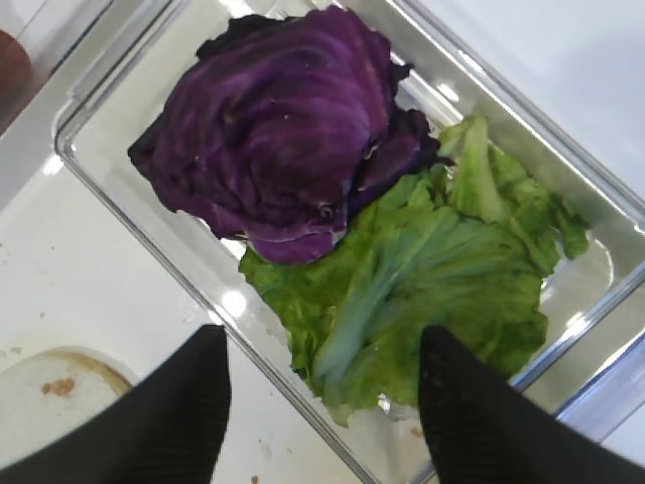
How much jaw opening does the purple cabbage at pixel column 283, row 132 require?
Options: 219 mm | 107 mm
107 mm
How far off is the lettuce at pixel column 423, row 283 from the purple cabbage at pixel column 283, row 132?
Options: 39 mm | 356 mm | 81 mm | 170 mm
81 mm
